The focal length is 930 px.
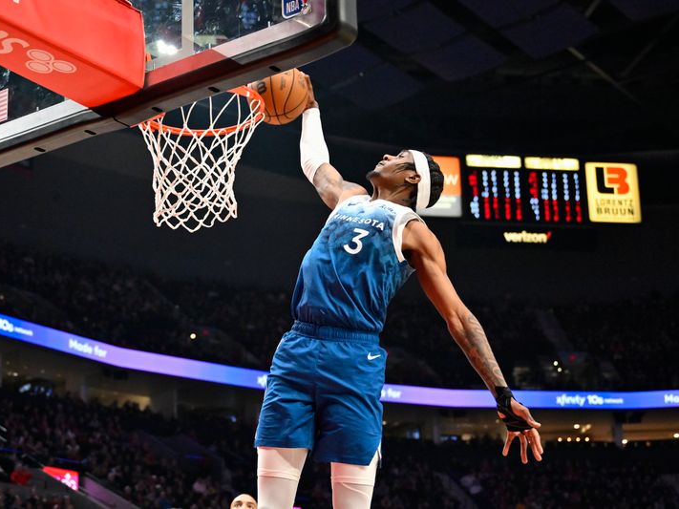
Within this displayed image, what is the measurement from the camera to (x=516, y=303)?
25.7 meters

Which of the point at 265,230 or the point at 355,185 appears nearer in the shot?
the point at 355,185

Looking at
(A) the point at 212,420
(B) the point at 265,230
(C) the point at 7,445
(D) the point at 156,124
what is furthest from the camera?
(B) the point at 265,230

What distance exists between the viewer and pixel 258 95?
4.75m

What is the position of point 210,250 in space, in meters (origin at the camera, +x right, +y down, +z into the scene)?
(-3.29, -0.10, 23.60)

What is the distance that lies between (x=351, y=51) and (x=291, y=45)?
12699mm

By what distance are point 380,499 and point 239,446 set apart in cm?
323

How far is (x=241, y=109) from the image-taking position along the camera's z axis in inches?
218

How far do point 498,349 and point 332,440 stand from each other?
20.9 metres

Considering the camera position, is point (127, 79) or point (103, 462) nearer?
point (127, 79)

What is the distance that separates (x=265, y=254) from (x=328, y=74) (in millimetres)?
8881

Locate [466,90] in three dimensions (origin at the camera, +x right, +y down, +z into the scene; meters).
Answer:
(3.02, -3.91, 22.07)

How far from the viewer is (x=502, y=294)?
26093mm

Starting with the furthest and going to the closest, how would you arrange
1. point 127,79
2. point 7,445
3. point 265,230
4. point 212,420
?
point 265,230, point 212,420, point 7,445, point 127,79

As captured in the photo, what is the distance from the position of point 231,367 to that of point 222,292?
9.68 feet

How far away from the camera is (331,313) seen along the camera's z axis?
10.8ft

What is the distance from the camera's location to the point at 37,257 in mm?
19731

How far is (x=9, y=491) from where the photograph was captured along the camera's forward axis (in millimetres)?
12770

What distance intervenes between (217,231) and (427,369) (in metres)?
6.42

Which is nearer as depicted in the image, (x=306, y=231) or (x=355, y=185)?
(x=355, y=185)

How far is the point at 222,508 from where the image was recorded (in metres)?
16.7

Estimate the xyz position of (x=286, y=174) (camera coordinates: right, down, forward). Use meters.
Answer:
(-1.40, -2.09, 24.16)

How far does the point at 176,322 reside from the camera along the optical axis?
21.0m
